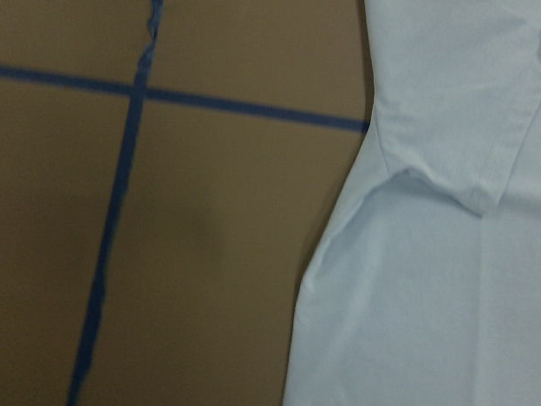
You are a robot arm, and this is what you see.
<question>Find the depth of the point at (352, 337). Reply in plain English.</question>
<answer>Looks like 10.4 in.</answer>
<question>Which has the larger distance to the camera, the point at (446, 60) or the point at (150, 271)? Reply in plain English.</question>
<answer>The point at (446, 60), by depth.</answer>
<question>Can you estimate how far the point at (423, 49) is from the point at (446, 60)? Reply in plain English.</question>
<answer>Estimated: 0.7 in.</answer>
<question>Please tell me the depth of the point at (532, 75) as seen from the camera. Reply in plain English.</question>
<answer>About 12.0 in.</answer>
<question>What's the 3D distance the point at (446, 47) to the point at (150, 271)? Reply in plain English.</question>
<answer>Just about 10.3 in.</answer>
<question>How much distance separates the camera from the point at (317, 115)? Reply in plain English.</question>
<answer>Looks like 11.0 in.</answer>
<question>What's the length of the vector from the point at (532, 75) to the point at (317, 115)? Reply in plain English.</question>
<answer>Around 6.8 in.</answer>
